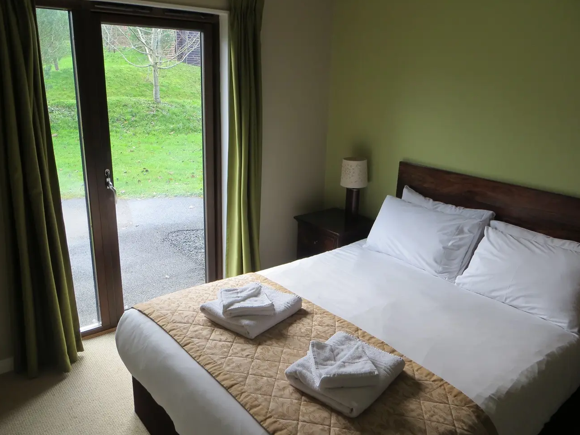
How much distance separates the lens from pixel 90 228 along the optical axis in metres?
2.90

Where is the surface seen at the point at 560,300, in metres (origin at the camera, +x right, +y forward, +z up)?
(1.28, 2.15, -0.40)

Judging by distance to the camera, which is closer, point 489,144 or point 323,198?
point 489,144

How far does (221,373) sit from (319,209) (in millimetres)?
2364

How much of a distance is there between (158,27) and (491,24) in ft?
6.54

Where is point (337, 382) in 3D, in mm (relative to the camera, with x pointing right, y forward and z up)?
(167, 1581, -573)

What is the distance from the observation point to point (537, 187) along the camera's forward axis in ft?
8.39

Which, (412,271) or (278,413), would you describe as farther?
(412,271)

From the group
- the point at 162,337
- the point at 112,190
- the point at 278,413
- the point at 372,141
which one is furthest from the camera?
the point at 372,141

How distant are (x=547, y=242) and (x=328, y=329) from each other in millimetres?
1289

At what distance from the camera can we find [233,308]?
200 centimetres

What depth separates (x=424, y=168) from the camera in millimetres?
3069

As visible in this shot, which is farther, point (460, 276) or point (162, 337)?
point (460, 276)

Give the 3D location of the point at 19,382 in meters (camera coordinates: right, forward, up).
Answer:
(-1.54, 2.60, -0.94)

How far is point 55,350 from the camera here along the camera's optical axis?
104 inches

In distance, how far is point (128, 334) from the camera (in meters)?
2.11

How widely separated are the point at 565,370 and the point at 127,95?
9.16ft

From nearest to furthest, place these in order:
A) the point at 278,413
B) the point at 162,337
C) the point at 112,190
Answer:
the point at 278,413
the point at 162,337
the point at 112,190

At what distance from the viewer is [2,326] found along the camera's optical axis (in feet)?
8.62

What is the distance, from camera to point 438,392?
1.68 metres

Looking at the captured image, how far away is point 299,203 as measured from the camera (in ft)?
12.4

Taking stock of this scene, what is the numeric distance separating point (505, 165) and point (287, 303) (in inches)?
61.6

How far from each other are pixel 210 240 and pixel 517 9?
2.47 metres
